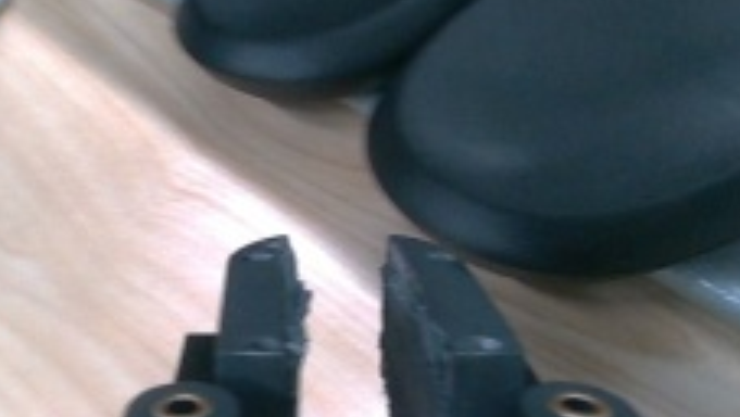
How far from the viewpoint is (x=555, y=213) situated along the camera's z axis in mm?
149

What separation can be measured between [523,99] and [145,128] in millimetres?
129

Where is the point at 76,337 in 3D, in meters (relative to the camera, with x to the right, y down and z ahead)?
(-0.081, 0.036, 0.186)

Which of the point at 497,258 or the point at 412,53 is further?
the point at 412,53

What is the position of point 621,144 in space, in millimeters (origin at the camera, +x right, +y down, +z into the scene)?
(52, -13, 157)

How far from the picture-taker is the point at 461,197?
0.155 metres

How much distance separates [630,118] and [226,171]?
11.5 centimetres

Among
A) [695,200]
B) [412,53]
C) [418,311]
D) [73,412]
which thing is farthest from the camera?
[412,53]

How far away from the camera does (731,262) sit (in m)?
0.171

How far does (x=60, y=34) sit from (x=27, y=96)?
35 millimetres

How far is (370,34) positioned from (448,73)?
29 mm

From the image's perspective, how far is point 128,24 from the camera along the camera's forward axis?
27.2cm

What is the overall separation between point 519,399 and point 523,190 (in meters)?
0.082

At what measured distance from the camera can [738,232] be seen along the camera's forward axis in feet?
0.513

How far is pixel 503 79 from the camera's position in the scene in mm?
172

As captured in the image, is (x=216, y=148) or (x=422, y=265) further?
(x=216, y=148)

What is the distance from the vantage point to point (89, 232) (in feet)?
0.685

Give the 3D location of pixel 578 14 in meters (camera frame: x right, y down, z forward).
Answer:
(0.050, -0.047, 0.184)

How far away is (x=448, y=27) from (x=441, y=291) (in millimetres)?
112

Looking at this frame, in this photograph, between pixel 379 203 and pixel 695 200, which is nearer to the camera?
pixel 695 200

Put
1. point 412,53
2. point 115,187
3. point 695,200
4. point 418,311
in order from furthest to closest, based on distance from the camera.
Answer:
point 115,187 > point 412,53 > point 695,200 > point 418,311

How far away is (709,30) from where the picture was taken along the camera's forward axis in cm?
17.4

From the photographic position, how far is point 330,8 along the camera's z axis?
0.200 meters
